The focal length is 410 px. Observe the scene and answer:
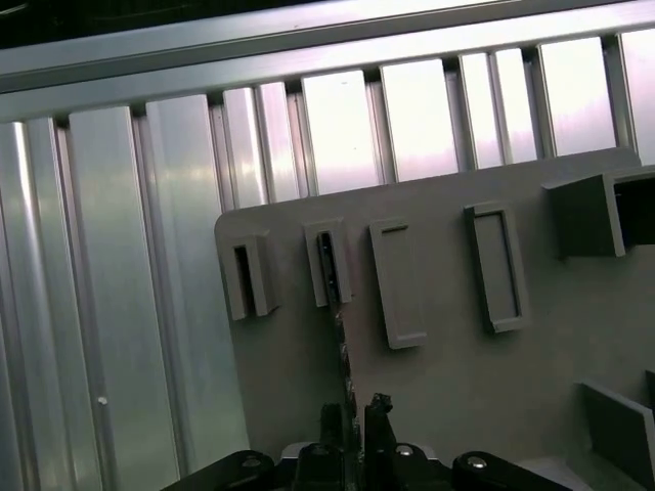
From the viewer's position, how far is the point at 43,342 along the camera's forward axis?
20.1 cm

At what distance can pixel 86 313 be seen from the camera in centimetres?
20.1

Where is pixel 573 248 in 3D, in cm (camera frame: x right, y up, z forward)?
(11.2, 0.1, 18.3)

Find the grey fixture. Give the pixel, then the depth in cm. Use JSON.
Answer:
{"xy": [451, 389], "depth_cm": 19.3}

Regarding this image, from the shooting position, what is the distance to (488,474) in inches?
3.79

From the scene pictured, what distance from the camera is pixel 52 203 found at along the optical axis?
201 millimetres

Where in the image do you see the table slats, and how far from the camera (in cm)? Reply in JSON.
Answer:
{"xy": [410, 124], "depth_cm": 20.0}

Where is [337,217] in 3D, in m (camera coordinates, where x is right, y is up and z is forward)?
(0.005, 0.016, 0.193)

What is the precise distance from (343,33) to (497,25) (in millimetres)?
77

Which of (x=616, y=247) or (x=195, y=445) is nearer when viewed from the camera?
(x=616, y=247)

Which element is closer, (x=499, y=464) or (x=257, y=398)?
(x=499, y=464)

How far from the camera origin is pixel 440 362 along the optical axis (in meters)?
0.193

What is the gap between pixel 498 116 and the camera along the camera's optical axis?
0.200 m

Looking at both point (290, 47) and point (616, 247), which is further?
point (290, 47)

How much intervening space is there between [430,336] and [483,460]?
93 mm

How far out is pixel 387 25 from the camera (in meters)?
0.200

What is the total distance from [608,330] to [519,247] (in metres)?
0.059

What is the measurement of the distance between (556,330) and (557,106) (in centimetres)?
11.0

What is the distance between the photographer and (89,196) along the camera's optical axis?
201 mm
